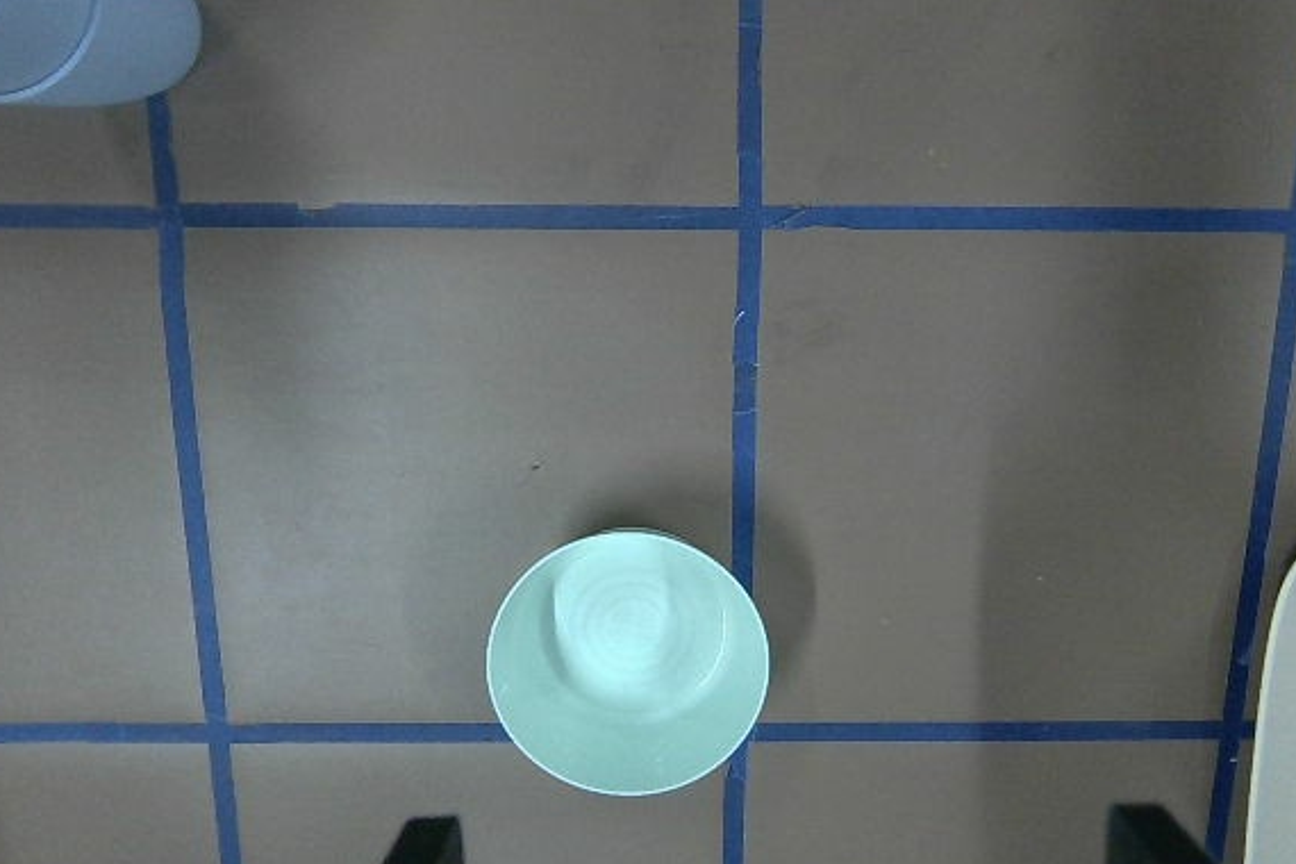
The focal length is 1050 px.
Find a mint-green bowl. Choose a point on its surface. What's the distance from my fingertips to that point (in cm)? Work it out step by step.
Where the fingertips would meet: at (780, 840), depth ~ 16.0 cm
Mint-green bowl: at (628, 644), depth ~ 48.1 cm
Forward = object depth - fingertip depth = 48.1 - 16.0 = 32.1 cm
Right of the fingertips ~ -4.8 cm
Down from the fingertips ~ 3.1 cm
Total distance = sqrt(forward**2 + right**2 + down**2) = sqrt(32.1**2 + (-4.8)**2 + 3.1**2) = 32.6 cm
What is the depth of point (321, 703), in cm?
48.7
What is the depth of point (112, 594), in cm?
47.3
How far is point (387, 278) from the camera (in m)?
0.44
